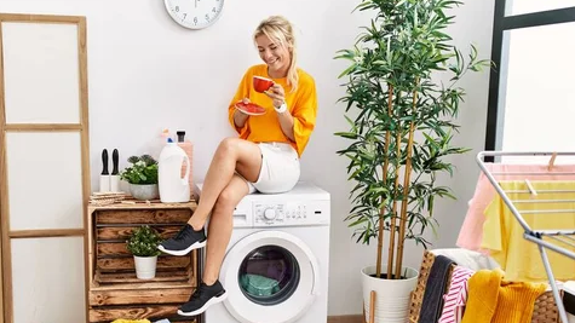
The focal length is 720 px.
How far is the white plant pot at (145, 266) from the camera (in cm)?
331.8
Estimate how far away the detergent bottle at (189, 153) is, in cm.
343.6
